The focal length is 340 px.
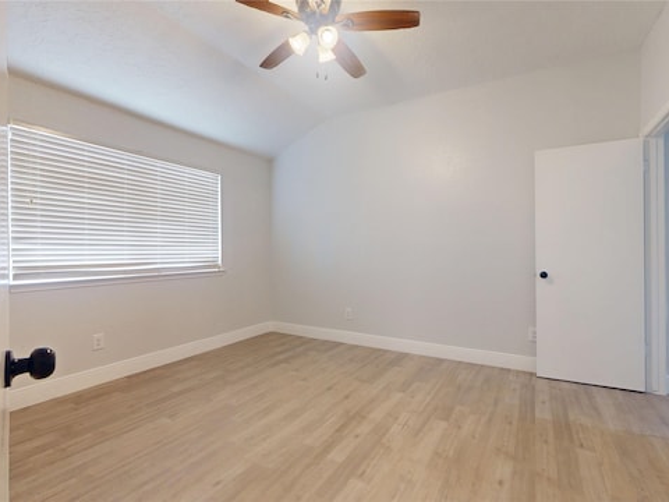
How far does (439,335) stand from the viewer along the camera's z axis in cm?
319

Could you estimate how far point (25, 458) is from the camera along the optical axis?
5.98 feet

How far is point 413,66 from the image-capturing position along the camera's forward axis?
276 cm

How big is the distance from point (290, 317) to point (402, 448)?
2.56 meters

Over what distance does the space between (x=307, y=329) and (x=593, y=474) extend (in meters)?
2.95

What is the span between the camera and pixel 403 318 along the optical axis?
3402mm

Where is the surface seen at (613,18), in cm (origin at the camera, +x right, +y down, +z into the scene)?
(185, -153, 211)

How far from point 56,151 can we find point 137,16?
1116 millimetres

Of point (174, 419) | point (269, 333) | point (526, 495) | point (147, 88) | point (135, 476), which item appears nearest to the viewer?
point (526, 495)

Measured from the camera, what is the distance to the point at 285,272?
4.24 meters

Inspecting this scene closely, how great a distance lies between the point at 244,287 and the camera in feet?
13.1

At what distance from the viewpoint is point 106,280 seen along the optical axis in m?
2.82

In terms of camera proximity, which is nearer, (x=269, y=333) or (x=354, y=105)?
(x=354, y=105)

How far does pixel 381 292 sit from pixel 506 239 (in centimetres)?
133

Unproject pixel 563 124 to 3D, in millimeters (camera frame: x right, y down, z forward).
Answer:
(1887, -1035, 2659)

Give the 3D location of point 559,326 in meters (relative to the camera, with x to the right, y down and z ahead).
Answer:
(1.79, 0.60, 2.57)

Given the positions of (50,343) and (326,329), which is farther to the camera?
(326,329)

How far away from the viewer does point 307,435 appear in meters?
1.94

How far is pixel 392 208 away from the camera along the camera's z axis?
3453mm

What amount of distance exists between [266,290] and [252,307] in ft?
0.95

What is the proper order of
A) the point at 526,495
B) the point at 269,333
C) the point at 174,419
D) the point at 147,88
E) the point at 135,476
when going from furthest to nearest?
the point at 269,333 > the point at 147,88 > the point at 174,419 > the point at 135,476 > the point at 526,495

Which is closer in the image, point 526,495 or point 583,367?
point 526,495

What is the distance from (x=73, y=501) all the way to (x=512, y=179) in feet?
11.2
